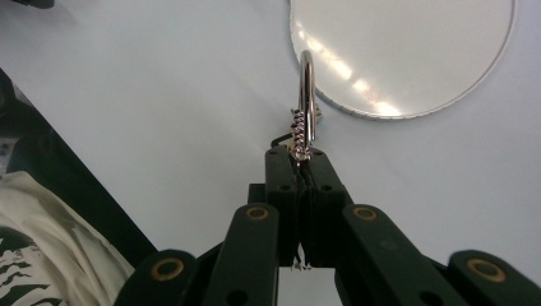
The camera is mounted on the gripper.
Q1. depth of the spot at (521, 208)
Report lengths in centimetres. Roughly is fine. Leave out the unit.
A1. 22

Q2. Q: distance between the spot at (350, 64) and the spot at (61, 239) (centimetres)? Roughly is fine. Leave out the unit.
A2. 41

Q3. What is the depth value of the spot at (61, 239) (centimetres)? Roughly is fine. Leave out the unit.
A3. 36

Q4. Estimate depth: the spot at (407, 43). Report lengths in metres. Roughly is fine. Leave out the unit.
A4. 0.22

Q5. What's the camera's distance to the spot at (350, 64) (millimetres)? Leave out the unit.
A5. 230

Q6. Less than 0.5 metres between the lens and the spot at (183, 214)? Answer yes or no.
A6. Yes

